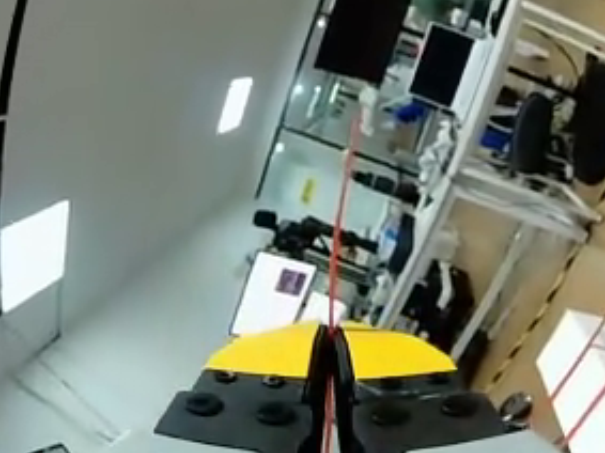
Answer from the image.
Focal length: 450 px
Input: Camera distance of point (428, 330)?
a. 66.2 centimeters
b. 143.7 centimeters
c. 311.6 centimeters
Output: c. 311.6 centimeters
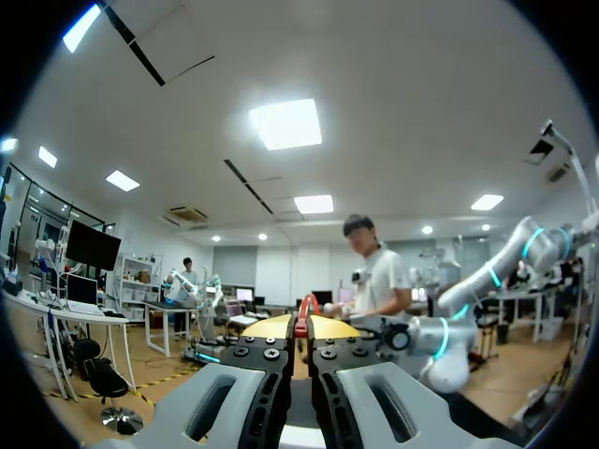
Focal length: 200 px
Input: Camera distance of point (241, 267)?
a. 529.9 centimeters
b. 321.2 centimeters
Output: a. 529.9 centimeters
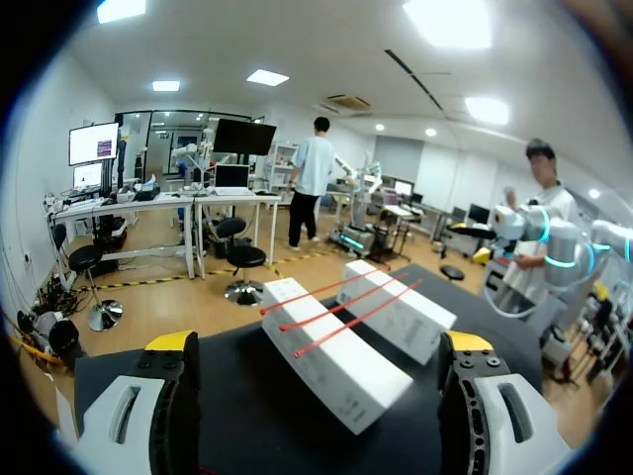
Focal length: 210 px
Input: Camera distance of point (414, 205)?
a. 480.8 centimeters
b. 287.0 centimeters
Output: a. 480.8 centimeters
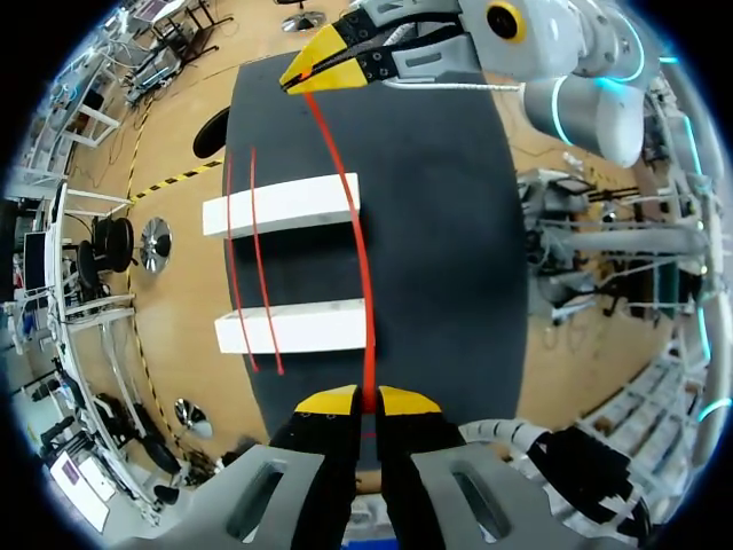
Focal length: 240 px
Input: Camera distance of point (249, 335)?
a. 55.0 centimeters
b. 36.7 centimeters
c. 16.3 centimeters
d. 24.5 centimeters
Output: b. 36.7 centimeters
